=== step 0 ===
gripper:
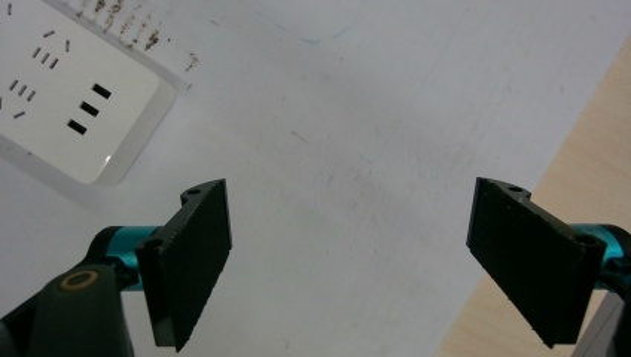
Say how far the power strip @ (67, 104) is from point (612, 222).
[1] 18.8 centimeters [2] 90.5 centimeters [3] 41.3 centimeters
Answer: 3
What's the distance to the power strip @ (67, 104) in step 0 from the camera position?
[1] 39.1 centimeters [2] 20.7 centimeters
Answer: 2
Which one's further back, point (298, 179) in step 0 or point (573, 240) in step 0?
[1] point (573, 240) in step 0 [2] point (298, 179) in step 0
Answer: 2
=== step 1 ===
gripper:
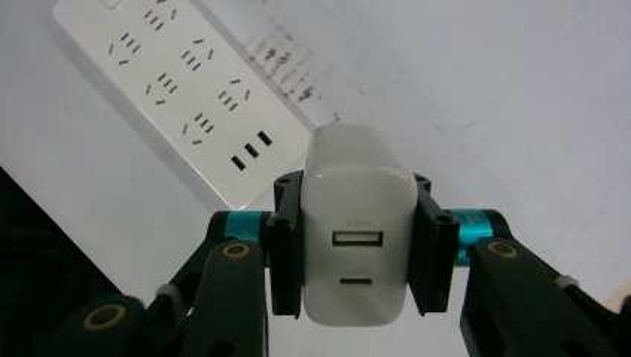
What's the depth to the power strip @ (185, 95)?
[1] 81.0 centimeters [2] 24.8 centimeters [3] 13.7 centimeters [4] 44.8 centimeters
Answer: 2
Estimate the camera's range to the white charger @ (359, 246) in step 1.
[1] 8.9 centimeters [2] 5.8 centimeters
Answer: 1
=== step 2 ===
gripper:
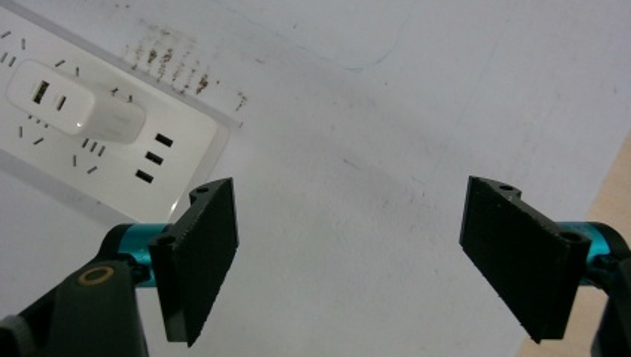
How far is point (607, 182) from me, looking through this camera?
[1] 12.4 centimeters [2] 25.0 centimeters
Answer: 2
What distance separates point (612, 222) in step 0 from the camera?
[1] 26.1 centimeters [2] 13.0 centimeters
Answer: 1
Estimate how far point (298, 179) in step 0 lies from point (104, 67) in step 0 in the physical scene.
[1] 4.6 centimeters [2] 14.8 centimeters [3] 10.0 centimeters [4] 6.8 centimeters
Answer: 2
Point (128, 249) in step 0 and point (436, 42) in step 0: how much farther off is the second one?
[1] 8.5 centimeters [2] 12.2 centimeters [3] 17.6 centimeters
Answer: 3
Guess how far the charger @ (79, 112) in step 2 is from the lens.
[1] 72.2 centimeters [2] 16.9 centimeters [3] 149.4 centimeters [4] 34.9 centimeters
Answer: 2
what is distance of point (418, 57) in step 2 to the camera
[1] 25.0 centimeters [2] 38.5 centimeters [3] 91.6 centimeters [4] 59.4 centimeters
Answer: 1
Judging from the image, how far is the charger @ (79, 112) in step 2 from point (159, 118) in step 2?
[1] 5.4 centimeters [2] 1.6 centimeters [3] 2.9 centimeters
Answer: 1
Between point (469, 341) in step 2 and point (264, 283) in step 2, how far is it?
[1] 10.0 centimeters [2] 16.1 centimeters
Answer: 2
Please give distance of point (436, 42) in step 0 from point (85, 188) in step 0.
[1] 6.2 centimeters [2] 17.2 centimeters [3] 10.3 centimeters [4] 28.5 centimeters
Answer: 4
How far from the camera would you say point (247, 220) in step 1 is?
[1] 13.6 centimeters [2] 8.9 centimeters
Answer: 2
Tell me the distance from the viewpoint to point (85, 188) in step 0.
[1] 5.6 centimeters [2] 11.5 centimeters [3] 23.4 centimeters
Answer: 3
